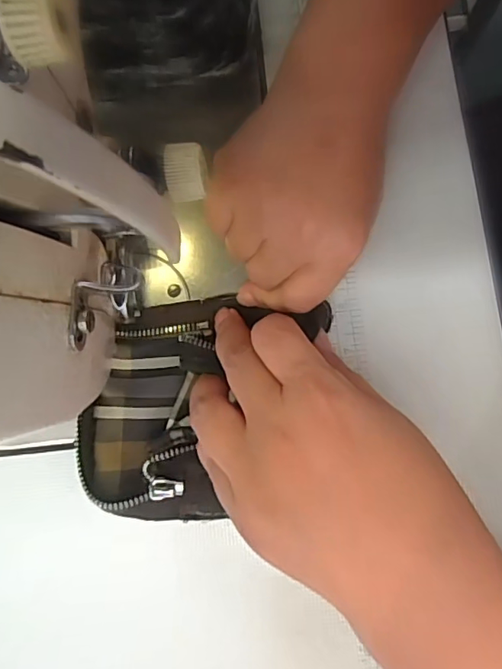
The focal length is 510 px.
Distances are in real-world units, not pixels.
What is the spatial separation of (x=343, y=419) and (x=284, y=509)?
40 mm

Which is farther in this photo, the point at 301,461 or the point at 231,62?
the point at 231,62

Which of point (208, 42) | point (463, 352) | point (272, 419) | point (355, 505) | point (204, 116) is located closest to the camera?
point (355, 505)

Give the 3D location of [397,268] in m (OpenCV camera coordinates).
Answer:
(0.086, -0.038, 0.285)

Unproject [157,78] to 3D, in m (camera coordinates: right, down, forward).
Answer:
(-0.053, -0.145, 0.273)

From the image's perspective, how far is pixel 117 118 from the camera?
12.25 inches

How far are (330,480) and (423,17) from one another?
24.1 cm

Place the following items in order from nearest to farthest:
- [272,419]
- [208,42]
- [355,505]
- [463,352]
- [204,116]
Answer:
1. [355,505]
2. [272,419]
3. [208,42]
4. [463,352]
5. [204,116]

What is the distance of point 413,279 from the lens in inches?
11.23

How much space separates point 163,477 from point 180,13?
234mm

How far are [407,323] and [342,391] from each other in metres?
0.092

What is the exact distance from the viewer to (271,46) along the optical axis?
290mm

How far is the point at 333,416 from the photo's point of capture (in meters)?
0.210

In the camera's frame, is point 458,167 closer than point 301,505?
No

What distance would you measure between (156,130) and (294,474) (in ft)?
0.774

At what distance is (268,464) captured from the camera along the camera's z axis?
0.698 feet

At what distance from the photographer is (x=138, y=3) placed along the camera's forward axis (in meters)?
0.216

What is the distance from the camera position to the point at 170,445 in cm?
27.6

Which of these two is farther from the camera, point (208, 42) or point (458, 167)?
point (458, 167)

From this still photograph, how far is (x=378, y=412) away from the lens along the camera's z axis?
0.213 m

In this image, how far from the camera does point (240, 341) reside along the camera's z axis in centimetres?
24.7

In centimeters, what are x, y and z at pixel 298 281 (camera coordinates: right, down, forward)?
(2.3, -2.6, 23.9)
